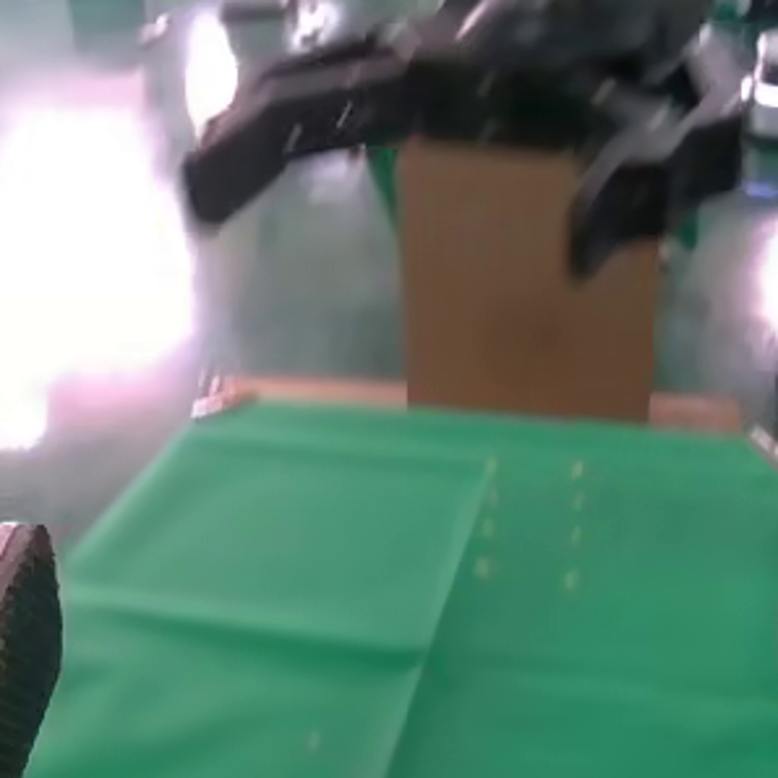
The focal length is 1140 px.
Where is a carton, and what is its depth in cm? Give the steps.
Position in the image: (518, 278)
Opposite edges: (402, 272), (660, 291)
Size in the image = √((660 − 402)² + (291 − 272)²) = 259 px
Actual size ≈ 39.3 cm
Depth = focal length × actual size ÷ size in the image = 1140 × 39.3 ÷ 259 = 173.0 cm
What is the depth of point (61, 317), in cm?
295.1
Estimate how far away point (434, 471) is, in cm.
105.6
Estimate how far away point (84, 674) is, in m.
0.833
